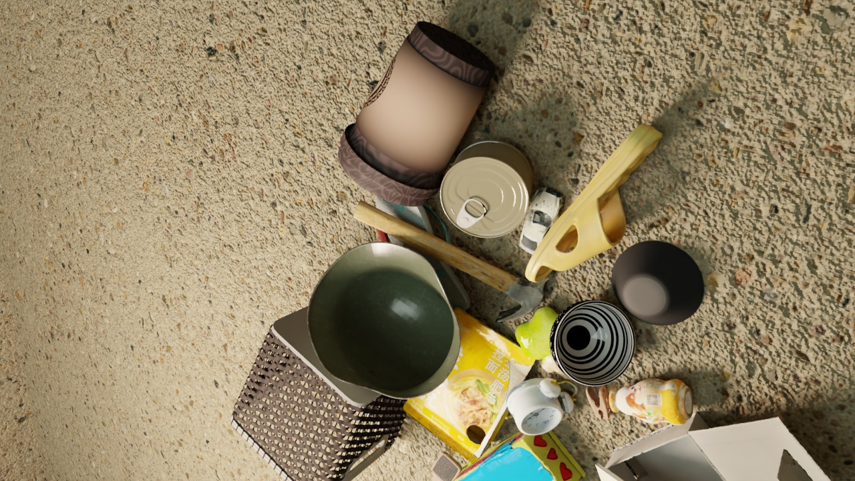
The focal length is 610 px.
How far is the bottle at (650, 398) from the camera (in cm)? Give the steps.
Edges: (608, 400), (693, 402)
True span parallel to the image plane ≈ 12.1 cm
Span in the image = √((693 - 608)² + (402 - 400)²) = 85 px
Distance from the camera = focal length × true span / span in the image = 610 × 12.1 / 85 = 86.8 cm
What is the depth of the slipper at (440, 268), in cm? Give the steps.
Edges: (375, 197), (468, 308)
True span parallel to the image plane ≈ 24.7 cm
Span in the image = √((468 - 375)² + (308 - 197)²) = 145 px
Distance from the camera = focal length × true span / span in the image = 610 × 24.7 / 145 = 103.9 cm
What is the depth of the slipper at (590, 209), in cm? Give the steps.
Edges: (660, 132), (535, 281)
True span parallel to the image plane ≈ 26.0 cm
Span in the image = √((660 - 535)² + (281 - 132)²) = 194 px
Distance from the camera = focal length × true span / span in the image = 610 × 26.0 / 194 = 81.8 cm
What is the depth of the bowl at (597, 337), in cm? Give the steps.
Edges: (592, 300), (592, 386)
True span parallel to the image plane ≈ 12.5 cm
Span in the image = 386 - 300 = 86 px
Distance from the camera = focal length × true span / span in the image = 610 × 12.5 / 86 = 88.7 cm
